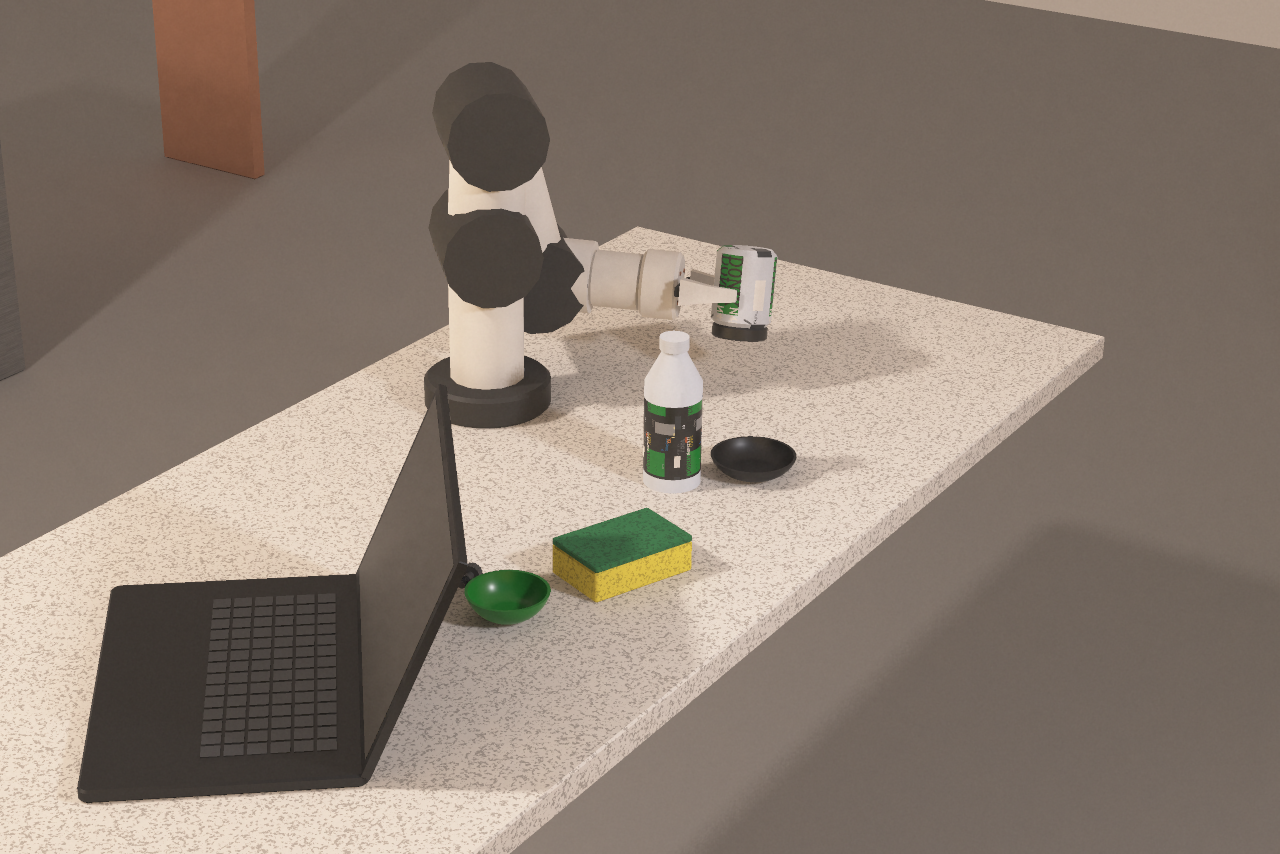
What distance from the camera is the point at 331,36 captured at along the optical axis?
641.6cm

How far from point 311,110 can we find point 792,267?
121.98 inches

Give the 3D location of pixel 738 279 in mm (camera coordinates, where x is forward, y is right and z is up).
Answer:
(2515, 108, 162)

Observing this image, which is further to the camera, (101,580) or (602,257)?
(602,257)

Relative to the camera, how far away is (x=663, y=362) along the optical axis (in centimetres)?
230.4

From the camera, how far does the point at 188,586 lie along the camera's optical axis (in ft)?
7.00

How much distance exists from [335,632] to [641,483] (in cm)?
43.1

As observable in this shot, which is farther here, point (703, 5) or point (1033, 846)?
point (703, 5)

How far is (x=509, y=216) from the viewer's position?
239.3 cm

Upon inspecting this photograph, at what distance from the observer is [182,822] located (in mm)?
1813

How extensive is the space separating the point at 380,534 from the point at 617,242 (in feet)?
3.21

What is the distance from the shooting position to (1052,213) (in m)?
5.17

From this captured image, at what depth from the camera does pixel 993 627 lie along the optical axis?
11.421ft

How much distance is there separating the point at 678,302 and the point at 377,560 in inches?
22.35

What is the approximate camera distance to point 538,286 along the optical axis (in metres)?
2.53

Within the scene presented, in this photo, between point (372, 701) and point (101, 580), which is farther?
point (101, 580)

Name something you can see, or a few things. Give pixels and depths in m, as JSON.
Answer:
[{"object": "bowl", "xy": [753, 458], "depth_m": 2.412}, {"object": "bolt", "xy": [470, 574], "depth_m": 2.159}]

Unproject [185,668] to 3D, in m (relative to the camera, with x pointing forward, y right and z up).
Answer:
(2.001, -0.396, -0.211)
